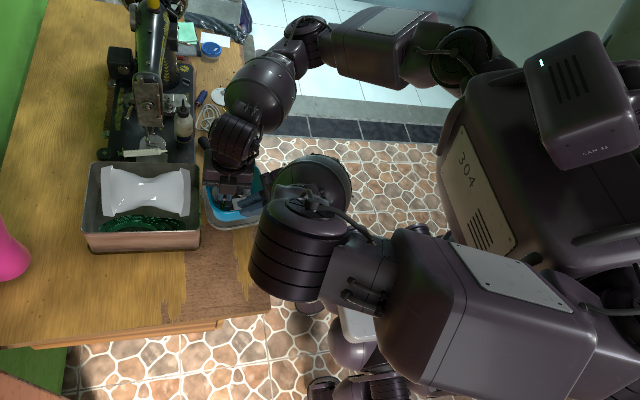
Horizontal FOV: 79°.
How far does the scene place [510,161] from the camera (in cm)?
49.7

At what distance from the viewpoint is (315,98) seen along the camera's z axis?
88.29 inches

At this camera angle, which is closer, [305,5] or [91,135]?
[91,135]

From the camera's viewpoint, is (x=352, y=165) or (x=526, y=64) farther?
(x=352, y=165)

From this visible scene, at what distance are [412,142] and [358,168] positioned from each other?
0.438m

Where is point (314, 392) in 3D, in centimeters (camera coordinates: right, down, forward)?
(-1.6, 56.4, 114.6)

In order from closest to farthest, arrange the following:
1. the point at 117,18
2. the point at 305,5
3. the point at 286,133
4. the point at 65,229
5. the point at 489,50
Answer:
1. the point at 489,50
2. the point at 65,229
3. the point at 117,18
4. the point at 286,133
5. the point at 305,5

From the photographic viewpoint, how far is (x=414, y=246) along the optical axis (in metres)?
0.395

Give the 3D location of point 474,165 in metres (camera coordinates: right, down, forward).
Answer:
(0.224, -0.050, 0.568)

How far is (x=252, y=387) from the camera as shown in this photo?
1379mm

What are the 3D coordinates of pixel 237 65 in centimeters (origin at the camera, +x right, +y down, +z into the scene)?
(-23.4, -38.1, 110.7)

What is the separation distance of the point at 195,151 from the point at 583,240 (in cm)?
77.4

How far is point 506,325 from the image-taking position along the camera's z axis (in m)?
0.329

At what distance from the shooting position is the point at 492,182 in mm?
529

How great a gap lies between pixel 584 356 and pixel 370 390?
821 mm

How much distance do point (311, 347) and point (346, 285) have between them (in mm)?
1210

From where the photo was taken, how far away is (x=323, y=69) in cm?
239.8

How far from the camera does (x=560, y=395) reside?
0.349 m

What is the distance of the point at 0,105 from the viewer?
2.708 feet

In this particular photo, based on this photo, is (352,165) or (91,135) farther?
(352,165)

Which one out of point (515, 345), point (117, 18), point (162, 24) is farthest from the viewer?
point (117, 18)

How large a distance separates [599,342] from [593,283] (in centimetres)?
11.0

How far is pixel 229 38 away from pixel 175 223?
2.093 ft
